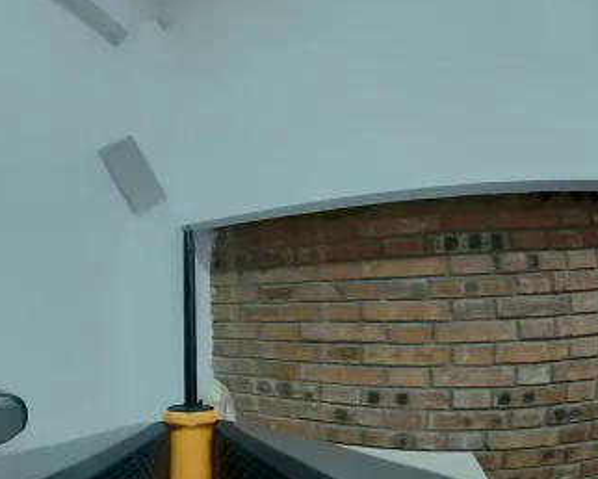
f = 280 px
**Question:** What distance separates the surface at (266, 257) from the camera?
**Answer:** 88.8 centimetres

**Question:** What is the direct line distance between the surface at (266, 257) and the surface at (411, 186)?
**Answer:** 45.2 centimetres

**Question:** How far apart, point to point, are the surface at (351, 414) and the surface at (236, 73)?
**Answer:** 110.6 centimetres

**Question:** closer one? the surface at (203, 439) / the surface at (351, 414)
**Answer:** The surface at (203, 439)

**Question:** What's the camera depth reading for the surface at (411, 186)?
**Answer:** 69.5 centimetres

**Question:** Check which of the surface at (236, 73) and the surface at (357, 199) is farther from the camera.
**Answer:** The surface at (236, 73)

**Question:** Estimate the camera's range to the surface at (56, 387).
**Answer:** 42.1 centimetres

